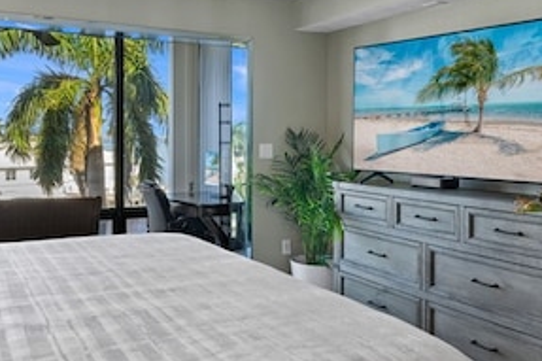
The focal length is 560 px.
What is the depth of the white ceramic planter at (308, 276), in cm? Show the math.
Opposite edges: (290, 270), (332, 278)
Actual span ≈ 33.4 cm
Span in the image = √((332 - 290)² + (278 - 270)²) = 43 px
Depth = focal length · actual span / span in the image = 560 · 33.4 / 43 = 435.0 cm
